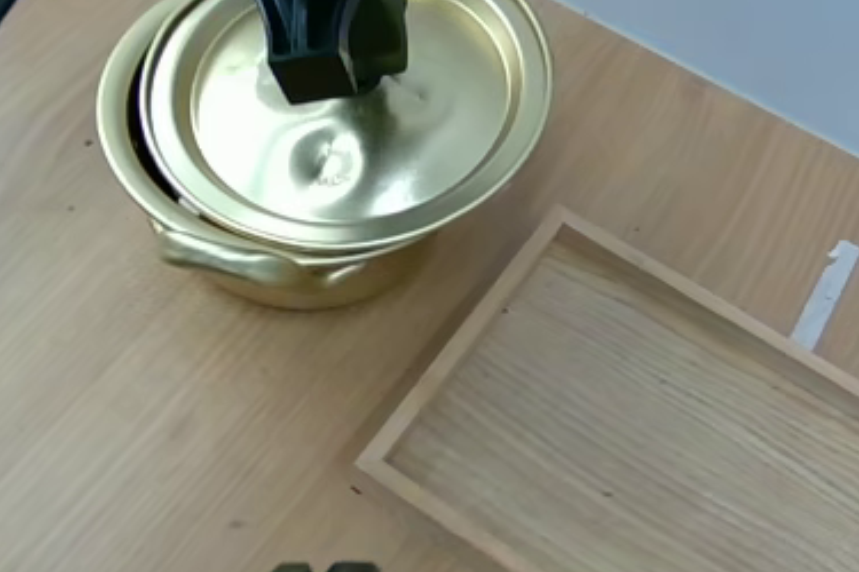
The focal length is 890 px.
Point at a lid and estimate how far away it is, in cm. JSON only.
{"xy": [376, 168], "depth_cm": 35.0}
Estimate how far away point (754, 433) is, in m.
0.38
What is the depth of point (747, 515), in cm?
36.6
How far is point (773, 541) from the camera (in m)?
0.36
